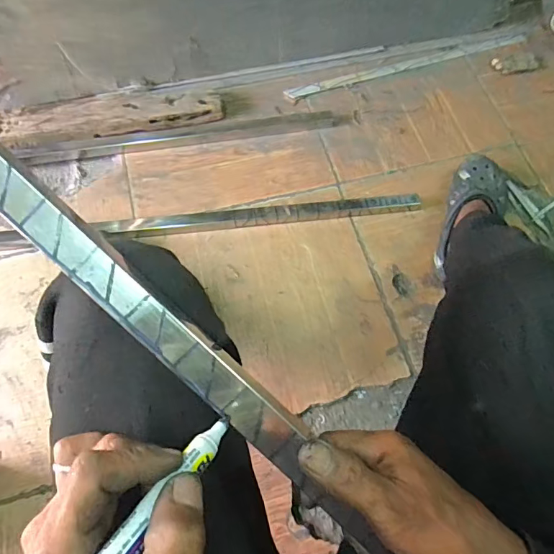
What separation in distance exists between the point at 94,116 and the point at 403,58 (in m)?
0.707

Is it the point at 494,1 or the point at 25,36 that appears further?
the point at 494,1

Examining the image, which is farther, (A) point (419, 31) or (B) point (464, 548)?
(A) point (419, 31)

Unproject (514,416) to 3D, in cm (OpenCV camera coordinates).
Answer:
(18.0, 10.6, 33.1)

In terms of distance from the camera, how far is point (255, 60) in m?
0.991

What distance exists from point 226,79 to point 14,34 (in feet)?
1.354

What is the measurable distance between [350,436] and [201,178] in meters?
0.690

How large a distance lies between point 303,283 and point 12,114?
0.667 m

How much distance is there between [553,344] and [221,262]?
1.815ft

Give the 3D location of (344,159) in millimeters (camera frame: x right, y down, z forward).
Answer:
(139, -242, 900)

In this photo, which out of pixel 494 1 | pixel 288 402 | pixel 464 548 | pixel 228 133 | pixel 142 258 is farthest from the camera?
pixel 494 1

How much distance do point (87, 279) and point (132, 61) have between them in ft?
2.869

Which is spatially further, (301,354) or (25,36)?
(25,36)

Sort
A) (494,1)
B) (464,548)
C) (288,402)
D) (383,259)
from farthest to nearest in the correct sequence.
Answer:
(494,1)
(383,259)
(288,402)
(464,548)

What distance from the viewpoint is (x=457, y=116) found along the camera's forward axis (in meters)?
0.976

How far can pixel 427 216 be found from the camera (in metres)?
0.852

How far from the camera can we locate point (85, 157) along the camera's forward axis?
35.21 inches

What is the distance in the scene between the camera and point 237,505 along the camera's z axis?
0.358 metres

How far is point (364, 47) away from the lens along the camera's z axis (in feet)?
3.417

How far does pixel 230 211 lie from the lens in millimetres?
828

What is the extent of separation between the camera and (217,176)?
2.876 feet

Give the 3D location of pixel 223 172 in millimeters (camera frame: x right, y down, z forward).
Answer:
(-108, -211, 883)

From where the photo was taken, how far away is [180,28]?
2.987ft
